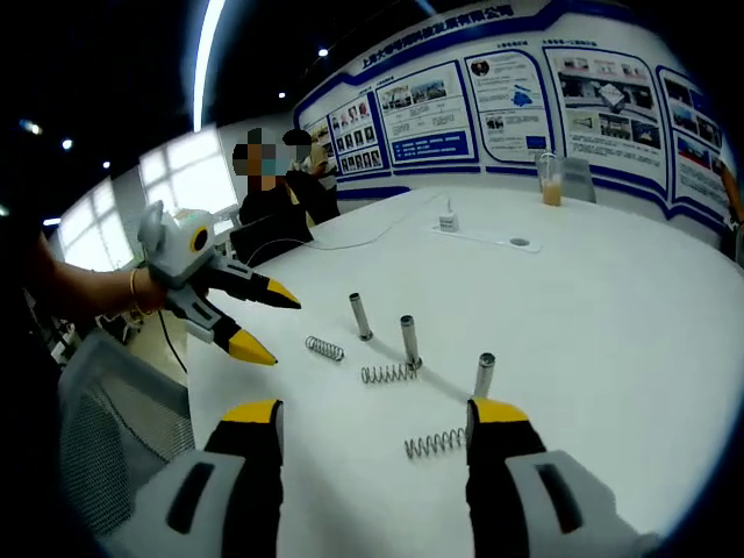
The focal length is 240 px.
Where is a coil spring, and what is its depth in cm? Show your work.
Pixel: (393, 372)
Edge pixels: (360, 375), (415, 371)
Size in the image = √((415 − 360)² + (375 − 371)²) = 55 px
Actual size ≈ 5.4 cm
Depth = focal length × actual size ÷ size in the image = 240 × 5.4 ÷ 55 = 23.6 cm
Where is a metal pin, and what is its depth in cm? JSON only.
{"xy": [365, 334], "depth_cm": 27.9}
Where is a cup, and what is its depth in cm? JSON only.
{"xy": [549, 163], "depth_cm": 55.2}
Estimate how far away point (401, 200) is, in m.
0.960
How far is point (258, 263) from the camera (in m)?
0.636
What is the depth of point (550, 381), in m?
0.168
